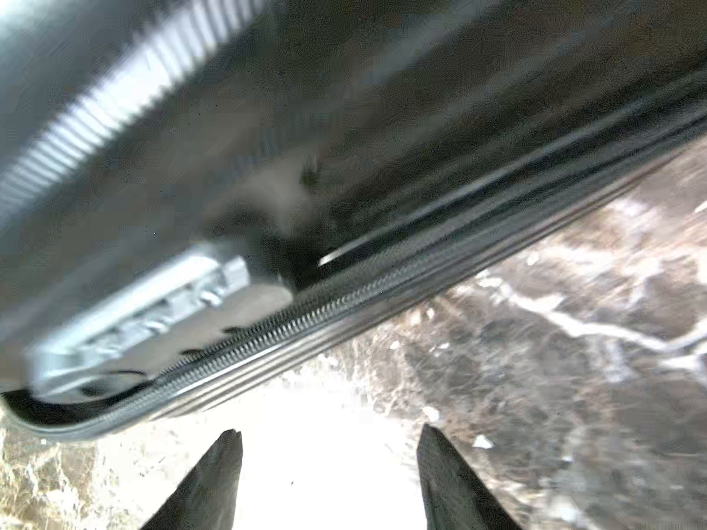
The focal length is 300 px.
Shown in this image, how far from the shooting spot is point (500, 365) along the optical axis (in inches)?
6.94

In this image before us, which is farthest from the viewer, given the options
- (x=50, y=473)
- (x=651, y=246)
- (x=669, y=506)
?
(x=50, y=473)

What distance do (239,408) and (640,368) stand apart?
0.230m

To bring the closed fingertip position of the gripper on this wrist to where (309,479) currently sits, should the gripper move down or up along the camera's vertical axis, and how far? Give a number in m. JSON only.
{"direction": "down", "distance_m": 0.069}

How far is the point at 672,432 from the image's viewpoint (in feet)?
0.508

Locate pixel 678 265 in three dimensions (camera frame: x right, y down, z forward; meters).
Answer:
(0.172, 0.001, 0.175)

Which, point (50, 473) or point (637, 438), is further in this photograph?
point (50, 473)

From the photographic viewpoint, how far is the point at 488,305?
0.187 meters

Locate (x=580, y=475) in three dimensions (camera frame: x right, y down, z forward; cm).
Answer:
(11.1, 9.7, 15.6)

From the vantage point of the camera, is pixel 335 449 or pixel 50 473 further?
pixel 50 473

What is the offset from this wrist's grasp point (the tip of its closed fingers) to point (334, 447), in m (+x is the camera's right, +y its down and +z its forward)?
(-0.004, 0.051, 0.085)

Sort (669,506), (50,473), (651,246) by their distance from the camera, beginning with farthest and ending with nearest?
(50,473) > (651,246) > (669,506)

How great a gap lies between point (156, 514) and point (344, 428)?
13.6 centimetres

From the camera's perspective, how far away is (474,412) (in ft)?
0.562

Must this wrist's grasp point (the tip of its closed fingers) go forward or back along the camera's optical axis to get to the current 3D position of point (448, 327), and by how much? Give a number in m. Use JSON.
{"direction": "forward", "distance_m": 0.093}

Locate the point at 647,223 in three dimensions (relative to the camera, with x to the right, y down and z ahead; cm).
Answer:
(16.4, -2.1, 18.4)

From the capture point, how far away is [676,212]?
18.3 cm

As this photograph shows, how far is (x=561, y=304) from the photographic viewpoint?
0.590 ft

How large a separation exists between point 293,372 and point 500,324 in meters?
0.132

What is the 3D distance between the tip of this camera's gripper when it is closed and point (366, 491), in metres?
0.102

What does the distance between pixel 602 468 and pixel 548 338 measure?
0.060 metres

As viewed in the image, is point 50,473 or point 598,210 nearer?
point 598,210

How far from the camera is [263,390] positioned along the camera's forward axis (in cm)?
19.7

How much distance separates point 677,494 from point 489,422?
0.078m

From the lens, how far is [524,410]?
0.168 metres

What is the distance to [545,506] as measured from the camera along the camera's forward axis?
15.4cm

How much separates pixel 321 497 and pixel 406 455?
0.056 meters
